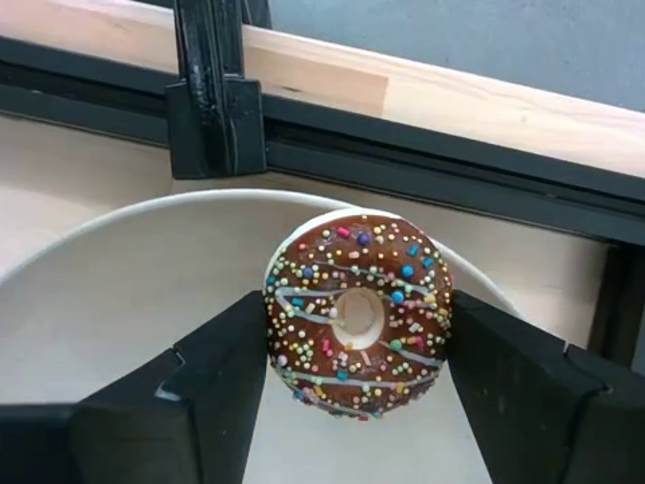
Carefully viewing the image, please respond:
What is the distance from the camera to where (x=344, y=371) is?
0.321 ft

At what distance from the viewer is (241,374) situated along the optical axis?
80mm

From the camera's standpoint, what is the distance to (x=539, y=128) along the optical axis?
146 millimetres

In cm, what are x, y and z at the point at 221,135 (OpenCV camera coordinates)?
(-2.7, -2.8, 11.5)

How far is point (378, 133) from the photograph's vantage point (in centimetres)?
12.4

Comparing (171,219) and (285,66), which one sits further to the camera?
(285,66)

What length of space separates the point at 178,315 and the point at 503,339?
9.0 centimetres

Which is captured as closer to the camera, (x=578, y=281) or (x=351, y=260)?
(x=351, y=260)

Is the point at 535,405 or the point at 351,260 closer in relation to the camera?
the point at 535,405

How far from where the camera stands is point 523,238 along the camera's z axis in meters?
0.15

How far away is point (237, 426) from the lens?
79 mm

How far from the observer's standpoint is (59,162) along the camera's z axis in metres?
0.14

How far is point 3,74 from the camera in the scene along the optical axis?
0.397ft

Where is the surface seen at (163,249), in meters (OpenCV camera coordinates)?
(-0.043, 0.002, 0.119)

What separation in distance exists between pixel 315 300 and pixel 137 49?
0.10 m

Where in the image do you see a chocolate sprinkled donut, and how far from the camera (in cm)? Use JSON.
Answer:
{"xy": [358, 316], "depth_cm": 10.1}

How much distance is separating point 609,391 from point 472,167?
0.262ft
